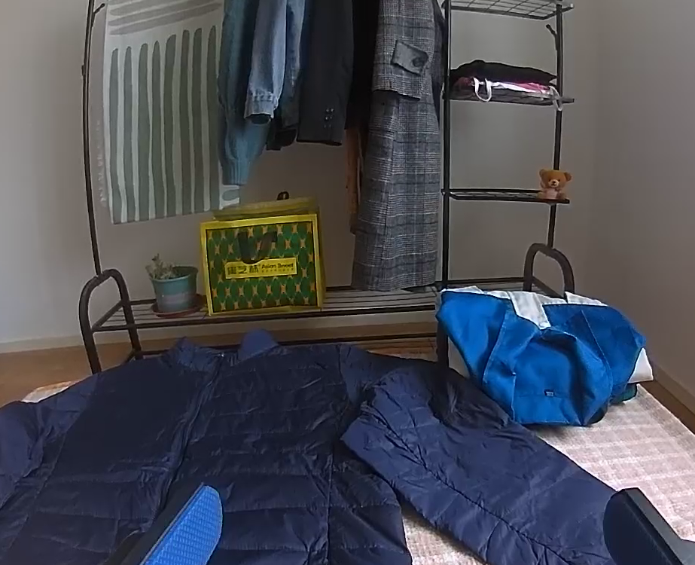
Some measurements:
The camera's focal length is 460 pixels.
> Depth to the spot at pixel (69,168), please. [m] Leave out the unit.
1.62
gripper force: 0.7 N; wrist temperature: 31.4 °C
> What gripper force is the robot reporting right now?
0.7 N
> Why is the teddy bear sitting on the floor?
The teddy bear isn't on the floor; it's sitting on a shelf of the rack.
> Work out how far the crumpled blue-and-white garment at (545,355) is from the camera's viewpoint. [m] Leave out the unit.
0.59
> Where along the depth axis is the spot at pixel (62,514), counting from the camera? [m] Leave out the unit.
0.42
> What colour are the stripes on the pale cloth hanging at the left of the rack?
Greyish green
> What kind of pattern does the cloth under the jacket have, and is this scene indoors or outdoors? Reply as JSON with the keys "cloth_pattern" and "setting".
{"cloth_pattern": "checked", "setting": "indoors"}
